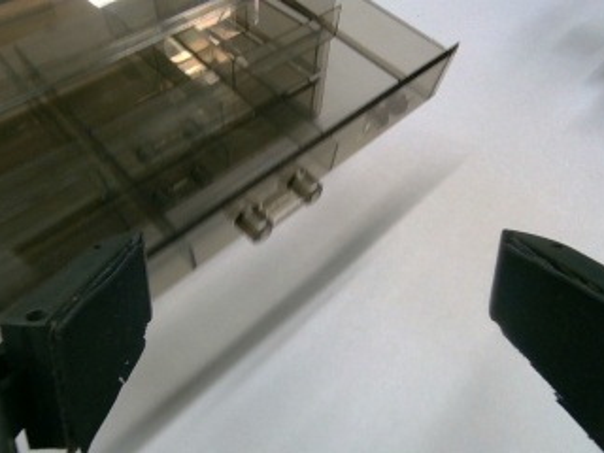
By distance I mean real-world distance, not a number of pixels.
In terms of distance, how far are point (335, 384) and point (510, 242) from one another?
0.435ft

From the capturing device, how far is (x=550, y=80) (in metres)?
0.34

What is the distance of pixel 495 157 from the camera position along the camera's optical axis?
0.29m

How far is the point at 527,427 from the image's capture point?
194mm

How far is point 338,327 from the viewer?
213mm

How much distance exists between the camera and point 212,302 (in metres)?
0.21

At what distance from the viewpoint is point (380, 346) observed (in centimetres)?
20.9

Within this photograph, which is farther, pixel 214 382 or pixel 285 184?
pixel 214 382

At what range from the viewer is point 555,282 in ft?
0.26

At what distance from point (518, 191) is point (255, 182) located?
20.5 centimetres

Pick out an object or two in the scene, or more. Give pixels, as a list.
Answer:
- box (131,142)

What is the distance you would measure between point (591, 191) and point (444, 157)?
0.10m

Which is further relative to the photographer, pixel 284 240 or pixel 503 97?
pixel 503 97

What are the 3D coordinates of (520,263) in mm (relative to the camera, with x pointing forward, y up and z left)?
(86, -8, -44)

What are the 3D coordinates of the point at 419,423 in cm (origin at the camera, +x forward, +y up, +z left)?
(19.1, -9.1, -5.4)

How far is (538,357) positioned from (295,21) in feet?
0.74

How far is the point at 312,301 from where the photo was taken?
0.22m

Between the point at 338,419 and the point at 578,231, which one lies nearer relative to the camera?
the point at 338,419
